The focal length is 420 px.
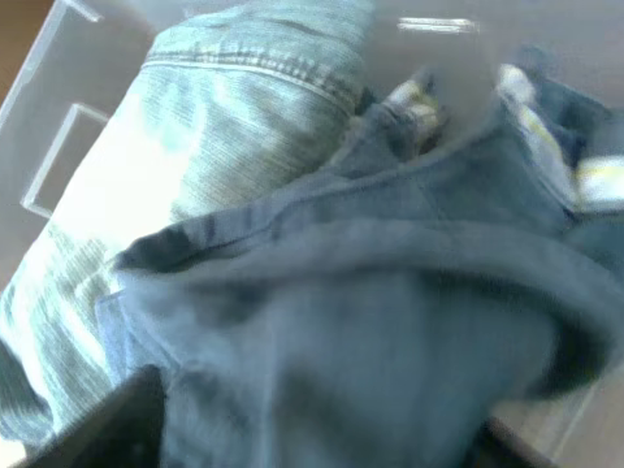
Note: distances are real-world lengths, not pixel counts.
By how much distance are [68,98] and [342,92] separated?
0.24 m

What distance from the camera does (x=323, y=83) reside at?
0.17 meters

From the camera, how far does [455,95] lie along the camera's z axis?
0.26 meters

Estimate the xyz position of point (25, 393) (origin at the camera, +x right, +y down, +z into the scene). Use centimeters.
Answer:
(-15.3, 8.5, 20.9)

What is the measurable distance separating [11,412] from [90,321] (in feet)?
0.24

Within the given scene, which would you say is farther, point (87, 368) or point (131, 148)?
point (131, 148)

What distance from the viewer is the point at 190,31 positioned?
0.23 metres

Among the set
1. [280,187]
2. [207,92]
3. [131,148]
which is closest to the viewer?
[280,187]

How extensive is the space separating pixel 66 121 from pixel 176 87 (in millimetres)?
142

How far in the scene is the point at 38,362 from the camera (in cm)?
20.1

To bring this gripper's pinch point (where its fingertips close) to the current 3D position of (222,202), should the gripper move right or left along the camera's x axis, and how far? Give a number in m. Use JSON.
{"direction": "left", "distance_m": 0.028}

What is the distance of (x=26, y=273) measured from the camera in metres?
0.24

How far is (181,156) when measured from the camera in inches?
8.04

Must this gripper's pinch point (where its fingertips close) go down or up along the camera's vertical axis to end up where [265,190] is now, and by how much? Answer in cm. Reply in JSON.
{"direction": "up", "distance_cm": 5.2}

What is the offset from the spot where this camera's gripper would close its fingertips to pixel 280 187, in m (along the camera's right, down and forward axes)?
(-0.003, -0.053, 0.072)

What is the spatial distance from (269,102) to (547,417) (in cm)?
18.1

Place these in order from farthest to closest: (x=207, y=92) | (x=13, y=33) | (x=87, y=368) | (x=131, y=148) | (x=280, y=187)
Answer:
(x=13, y=33) → (x=131, y=148) → (x=207, y=92) → (x=87, y=368) → (x=280, y=187)

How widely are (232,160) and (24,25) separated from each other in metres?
0.71

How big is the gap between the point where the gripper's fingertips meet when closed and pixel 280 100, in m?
0.12

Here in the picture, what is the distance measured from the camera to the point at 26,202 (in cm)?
30.7

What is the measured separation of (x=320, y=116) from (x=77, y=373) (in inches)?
6.33

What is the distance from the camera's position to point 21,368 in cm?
21.5

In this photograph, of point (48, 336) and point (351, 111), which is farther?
point (48, 336)

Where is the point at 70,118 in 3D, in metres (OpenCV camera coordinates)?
(-0.187, -0.090, 0.309)

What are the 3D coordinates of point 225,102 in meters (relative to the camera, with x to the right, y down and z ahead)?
(-0.041, -0.062, 0.196)

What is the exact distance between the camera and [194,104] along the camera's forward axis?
0.21 meters

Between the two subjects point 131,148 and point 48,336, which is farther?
point 131,148
